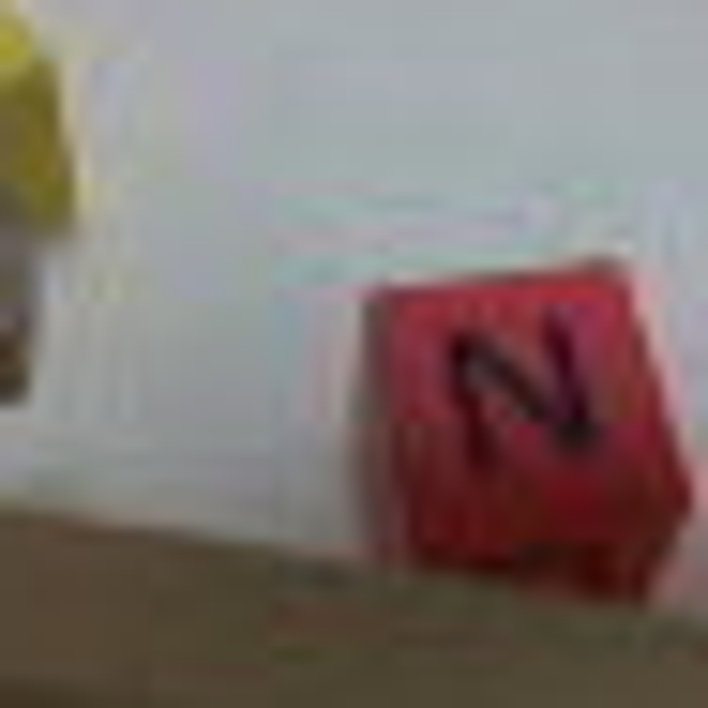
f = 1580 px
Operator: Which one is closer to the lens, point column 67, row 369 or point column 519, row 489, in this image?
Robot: Weighing point column 67, row 369 against point column 519, row 489 for camera distance, the nearer is point column 519, row 489.
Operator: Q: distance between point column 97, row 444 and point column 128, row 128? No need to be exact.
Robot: Going straight from point column 97, row 444 to point column 128, row 128 covers 0.06 metres.
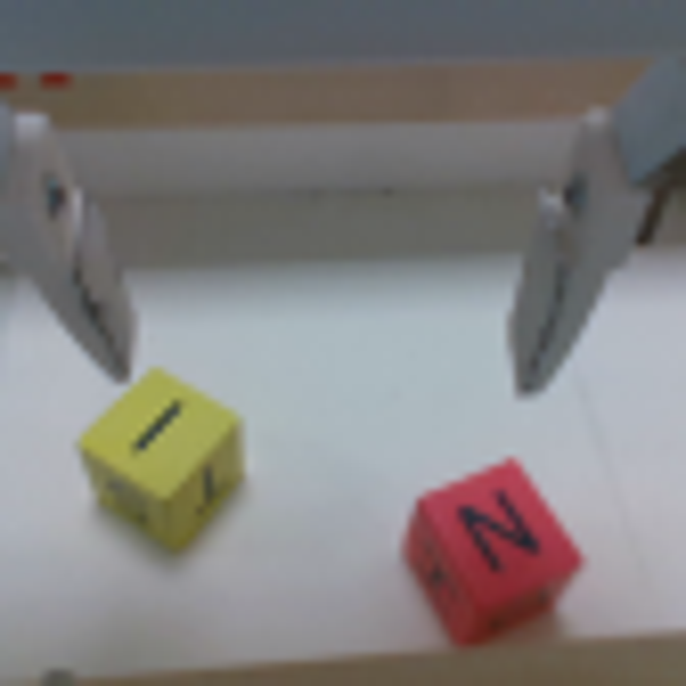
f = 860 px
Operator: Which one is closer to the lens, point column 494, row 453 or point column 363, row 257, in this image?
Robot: Weighing point column 494, row 453 against point column 363, row 257 for camera distance, the nearer is point column 494, row 453.
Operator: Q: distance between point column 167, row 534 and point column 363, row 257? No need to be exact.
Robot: Going straight from point column 167, row 534 to point column 363, row 257 covers 0.14 metres.
